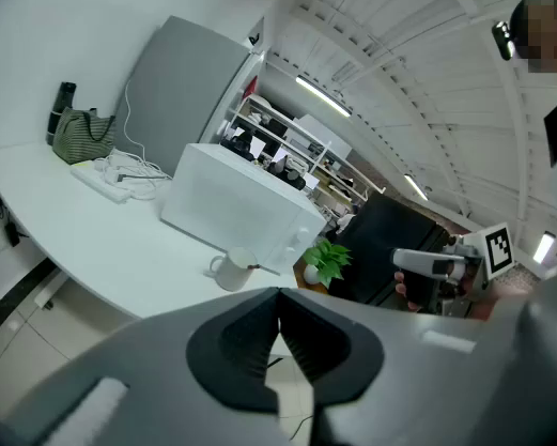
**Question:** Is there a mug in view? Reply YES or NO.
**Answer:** YES

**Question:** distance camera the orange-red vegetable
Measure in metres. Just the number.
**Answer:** Not in frame

